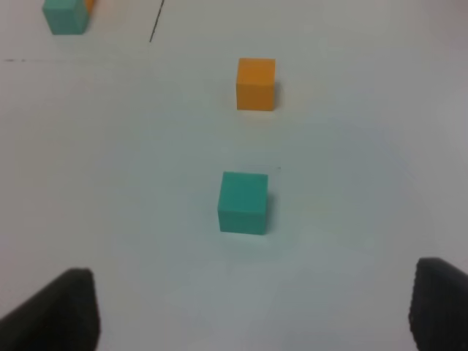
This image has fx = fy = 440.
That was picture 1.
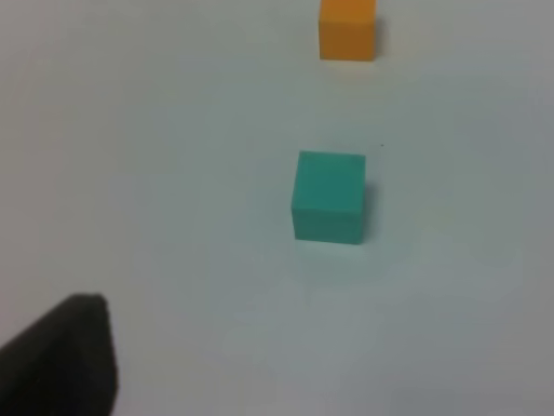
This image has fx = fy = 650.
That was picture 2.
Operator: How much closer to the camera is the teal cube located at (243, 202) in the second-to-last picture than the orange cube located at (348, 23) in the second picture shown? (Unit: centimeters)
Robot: 8.6 cm
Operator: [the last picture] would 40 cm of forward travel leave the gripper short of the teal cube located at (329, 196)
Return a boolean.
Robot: false
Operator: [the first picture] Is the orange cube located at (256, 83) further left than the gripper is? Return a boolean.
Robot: false
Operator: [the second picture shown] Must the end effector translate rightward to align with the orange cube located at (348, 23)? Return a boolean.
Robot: true
